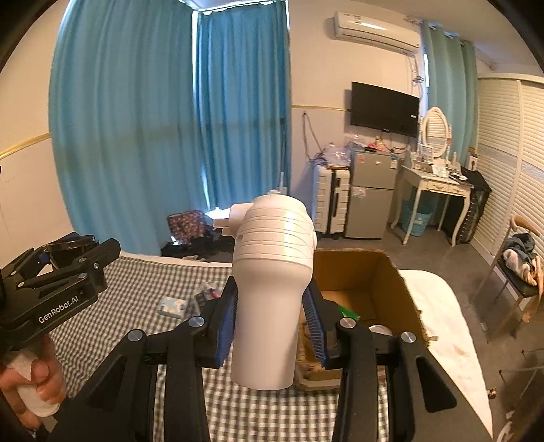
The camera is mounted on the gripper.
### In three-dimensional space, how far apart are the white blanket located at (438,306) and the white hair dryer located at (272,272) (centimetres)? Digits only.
63.6

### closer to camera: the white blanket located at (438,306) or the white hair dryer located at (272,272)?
white hair dryer

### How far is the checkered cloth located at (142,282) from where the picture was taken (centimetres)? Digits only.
56.2

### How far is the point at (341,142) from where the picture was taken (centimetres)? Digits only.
179.7

